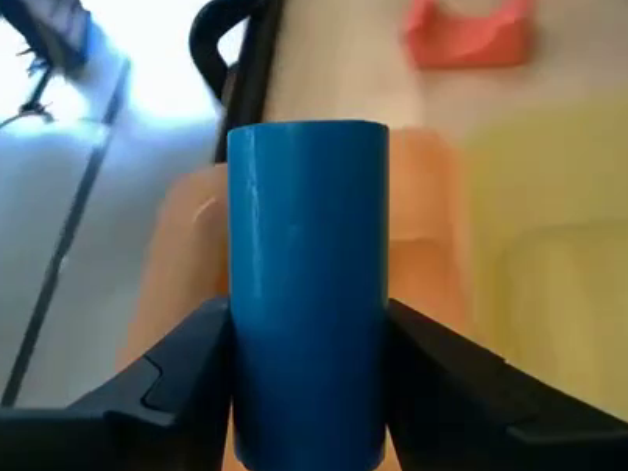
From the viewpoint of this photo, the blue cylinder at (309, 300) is 0.078 meters away.
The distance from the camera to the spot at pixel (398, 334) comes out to 0.091 meters.
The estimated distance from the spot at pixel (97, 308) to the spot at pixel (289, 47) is 1.327 meters.
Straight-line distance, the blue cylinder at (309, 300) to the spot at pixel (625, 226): 0.188 meters.
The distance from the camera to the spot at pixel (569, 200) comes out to 0.233 meters.
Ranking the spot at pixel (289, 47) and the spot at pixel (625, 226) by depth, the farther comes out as the spot at pixel (289, 47).
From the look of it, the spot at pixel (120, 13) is 2.490 meters from the camera.
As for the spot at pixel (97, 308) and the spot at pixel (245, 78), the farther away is the spot at pixel (97, 308).
